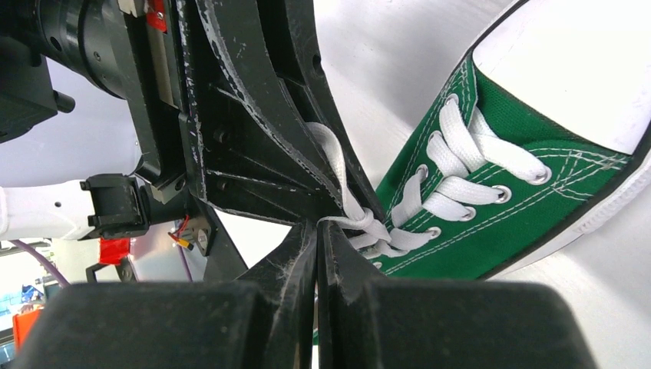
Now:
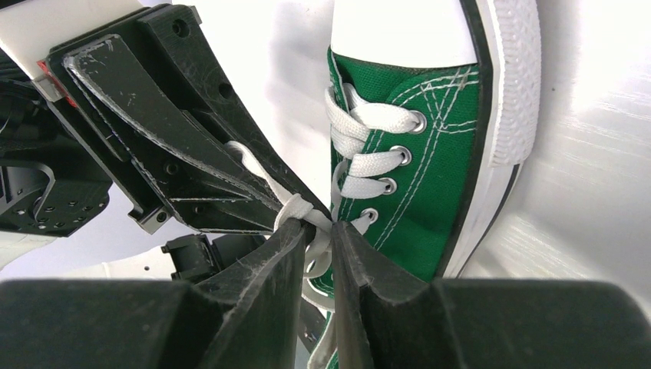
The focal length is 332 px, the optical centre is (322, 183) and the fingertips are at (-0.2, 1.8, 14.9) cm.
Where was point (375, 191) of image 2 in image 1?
[456, 216]
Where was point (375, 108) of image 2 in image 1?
[508, 147]
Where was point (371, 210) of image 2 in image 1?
[436, 228]
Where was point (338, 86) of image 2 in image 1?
[471, 105]
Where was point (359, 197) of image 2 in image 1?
[439, 216]
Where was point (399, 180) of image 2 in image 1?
[480, 212]
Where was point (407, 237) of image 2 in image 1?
[452, 257]
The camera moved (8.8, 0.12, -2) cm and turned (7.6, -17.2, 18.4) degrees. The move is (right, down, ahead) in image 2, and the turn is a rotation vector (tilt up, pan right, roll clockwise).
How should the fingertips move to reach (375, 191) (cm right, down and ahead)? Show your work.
Match in image 1: (456, 216)
Lens distortion: small
Without the rotation = (456, 216) rotated by (-7.6, 17.2, -18.4) degrees = (607, 200)
Parallax in x = 607 - 375 = 232 px
Pixels from centre = 607 - 322 = 285 px
Depth = (focal length * move right - pixels from centre * move ahead) / parallax = (332 * 8.8 - 285 * (-2)) / 232 = (2921.6 - (-570)) / 232 = 3491.6 / 232 = 15.0 cm
Right of the camera = (x - centre x) * depth / focal length = (375 - 322) * 15.0 / 332 = 2.4 cm
Down from the camera = (y - centre y) * depth / focal length = (191 - 183) * 15.0 / 332 = 0.4 cm
Offset = (right, down, depth) - fingertips = (2.4, 0.4, 15.0) - (-0.2, 1.8, 14.9) = (2.6, -1.4, 0.1) cm
Would the fingertips close on that exact spot? maybe
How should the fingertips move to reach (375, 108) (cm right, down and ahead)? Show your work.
Match in image 1: (508, 147)
Lens distortion: small
Without the rotation = (508, 147) rotated by (-7.6, 17.2, -18.4) degrees = (642, 99)
Parallax in x = 642 - 375 = 267 px
Pixels from centre = 642 - 322 = 320 px
Depth = (focal length * move right - pixels from centre * move ahead) / parallax = (332 * 8.8 - 320 * (-2)) / 267 = (2921.6 - (-640)) / 267 = 3561.6 / 267 = 13.3 cm
Right of the camera = (x - centre x) * depth / focal length = (375 - 322) * 13.3 / 332 = 2.1 cm
Down from the camera = (y - centre y) * depth / focal length = (108 - 183) * 13.3 / 332 = -3.0 cm
Offset = (right, down, depth) - fingertips = (2.1, -3.0, 13.3) - (-0.2, 1.8, 14.9) = (2.3, -4.8, -1.6) cm
Would the fingertips close on that exact spot? no
